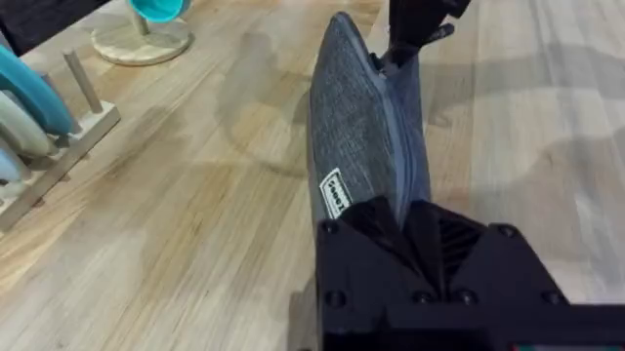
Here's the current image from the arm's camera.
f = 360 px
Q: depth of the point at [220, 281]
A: Somewhere near 9.2 inches.
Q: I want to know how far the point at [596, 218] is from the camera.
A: Its depth is about 11.8 inches.
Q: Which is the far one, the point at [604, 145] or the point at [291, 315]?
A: The point at [604, 145], I'd say.
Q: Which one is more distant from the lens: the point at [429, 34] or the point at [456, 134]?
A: Probably the point at [456, 134].
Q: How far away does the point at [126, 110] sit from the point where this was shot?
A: Looks like 12.8 inches.
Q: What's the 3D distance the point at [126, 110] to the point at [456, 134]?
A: ~12.3 inches
